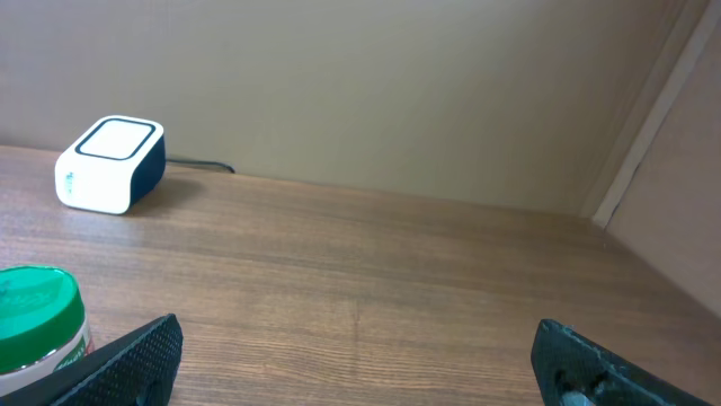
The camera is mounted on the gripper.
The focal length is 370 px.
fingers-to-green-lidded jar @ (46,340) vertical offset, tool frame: 84 millimeters down.
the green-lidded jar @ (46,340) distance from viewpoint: 204 millimeters.
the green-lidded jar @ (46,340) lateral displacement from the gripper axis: 175 millimeters to the left.
